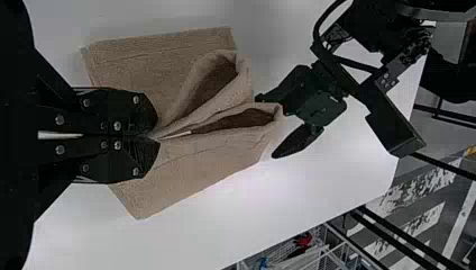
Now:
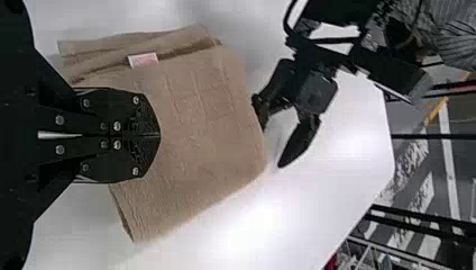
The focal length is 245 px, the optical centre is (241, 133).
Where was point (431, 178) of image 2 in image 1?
[442, 207]
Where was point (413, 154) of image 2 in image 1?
[434, 179]
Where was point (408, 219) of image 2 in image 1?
[395, 236]
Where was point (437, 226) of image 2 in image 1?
[422, 254]
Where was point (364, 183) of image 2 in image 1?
[348, 191]
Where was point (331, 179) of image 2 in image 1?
[315, 177]
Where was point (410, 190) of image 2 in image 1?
[413, 210]
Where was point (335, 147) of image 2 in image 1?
[331, 150]
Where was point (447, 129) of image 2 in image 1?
out of view
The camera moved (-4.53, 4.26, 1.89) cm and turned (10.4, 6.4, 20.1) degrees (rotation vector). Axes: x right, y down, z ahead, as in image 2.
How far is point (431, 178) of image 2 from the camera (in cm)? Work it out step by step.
Match in image 1: (442, 207)
Lens distortion: small
With the camera's turn undone = (442, 207) rotated by (-10.4, -6.4, -20.1) degrees = (427, 181)
Parallax in x = 427 - 431 = -4 px, too small to triangulate
Estimated depth: about 358.6 cm
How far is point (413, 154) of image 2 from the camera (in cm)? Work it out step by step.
Match in image 1: (434, 179)
Lens distortion: small
With the camera's turn undone = (434, 179) rotated by (-10.4, -6.4, -20.1) degrees = (409, 158)
Parallax in x = 409 - 413 = -4 px, too small to triangulate
Estimated depth: about 313.8 cm
